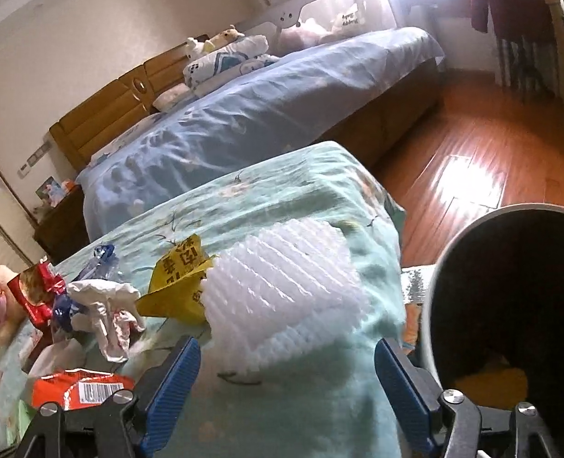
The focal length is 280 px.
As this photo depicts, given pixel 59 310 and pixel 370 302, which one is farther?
pixel 59 310

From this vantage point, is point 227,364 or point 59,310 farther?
point 59,310

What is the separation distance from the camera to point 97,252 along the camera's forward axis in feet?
0.822

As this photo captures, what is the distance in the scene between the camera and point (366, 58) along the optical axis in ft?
2.892

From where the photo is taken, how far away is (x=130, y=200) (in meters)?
0.509

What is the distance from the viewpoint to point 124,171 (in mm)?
554

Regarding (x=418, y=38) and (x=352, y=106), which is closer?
(x=352, y=106)

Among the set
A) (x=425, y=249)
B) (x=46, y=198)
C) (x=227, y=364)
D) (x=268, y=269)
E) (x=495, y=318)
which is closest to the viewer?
(x=268, y=269)

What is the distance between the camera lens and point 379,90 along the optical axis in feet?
3.028

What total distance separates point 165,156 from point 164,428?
22.65 inches

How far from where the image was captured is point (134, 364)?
17.6cm

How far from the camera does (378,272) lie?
6.59 inches

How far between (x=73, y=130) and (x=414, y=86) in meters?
2.473

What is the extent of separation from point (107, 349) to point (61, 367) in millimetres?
66

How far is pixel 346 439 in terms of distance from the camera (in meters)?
0.094

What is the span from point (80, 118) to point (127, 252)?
2368 mm

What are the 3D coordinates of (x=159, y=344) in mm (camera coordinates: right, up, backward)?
(-91, -82, -183)

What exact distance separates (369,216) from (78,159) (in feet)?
8.277

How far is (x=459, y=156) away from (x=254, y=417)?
1247mm

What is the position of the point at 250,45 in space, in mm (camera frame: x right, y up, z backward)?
(-202, 1188, -1539)

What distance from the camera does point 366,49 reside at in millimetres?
908

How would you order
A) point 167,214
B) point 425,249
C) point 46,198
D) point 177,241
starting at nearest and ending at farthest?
point 177,241 → point 167,214 → point 425,249 → point 46,198

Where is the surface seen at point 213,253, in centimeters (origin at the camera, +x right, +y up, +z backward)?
(-5.9, -2.1, -24.0)
